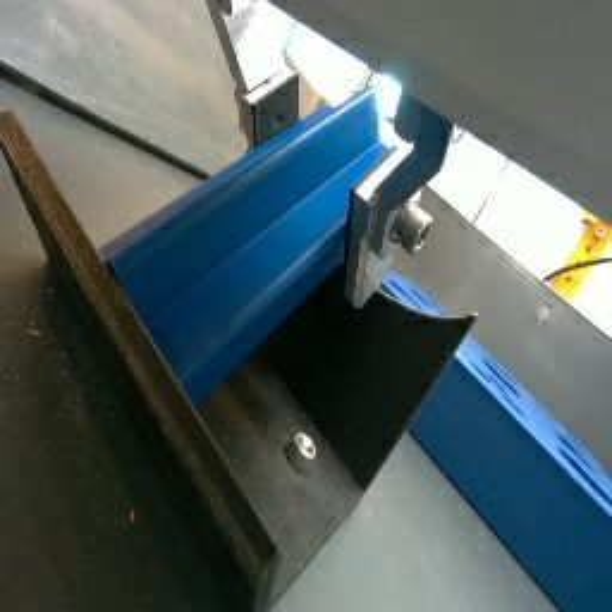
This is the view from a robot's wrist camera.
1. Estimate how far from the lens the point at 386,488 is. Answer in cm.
Roughly 18.1 cm
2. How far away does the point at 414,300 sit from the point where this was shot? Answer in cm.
Roughly 32.7 cm
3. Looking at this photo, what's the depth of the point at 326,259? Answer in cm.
Roughly 12.5 cm
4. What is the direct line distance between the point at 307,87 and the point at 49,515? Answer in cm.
Roughly 61.7 cm
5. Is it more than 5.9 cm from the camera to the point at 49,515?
Yes
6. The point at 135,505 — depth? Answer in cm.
Roughly 9.4 cm
